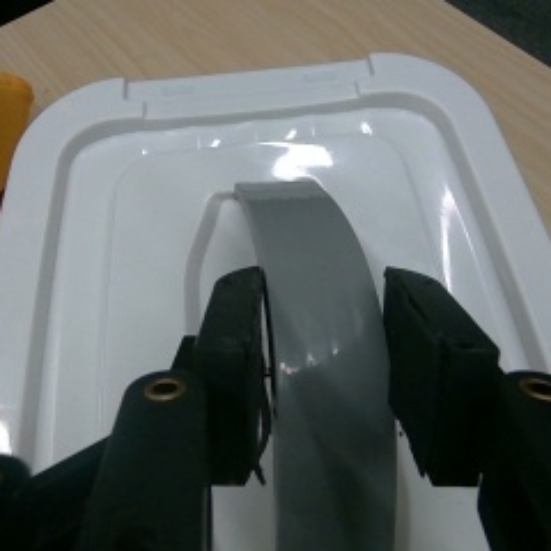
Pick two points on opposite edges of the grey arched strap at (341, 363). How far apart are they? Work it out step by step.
Physical span: about 2.2 cm
Opposite edges: (275, 371), (387, 359)
Apparent span = sqrt((387 - 275)^2 + (371 - 359)^2) = 113 px
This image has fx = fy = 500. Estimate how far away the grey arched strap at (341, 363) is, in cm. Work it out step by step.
Distance from the camera = focal length * physical span / apparent span = 500 * 2.2 / 113 = 9.7 cm
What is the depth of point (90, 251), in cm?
21.8
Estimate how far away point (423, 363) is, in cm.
8.1
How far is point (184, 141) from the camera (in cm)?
24.3
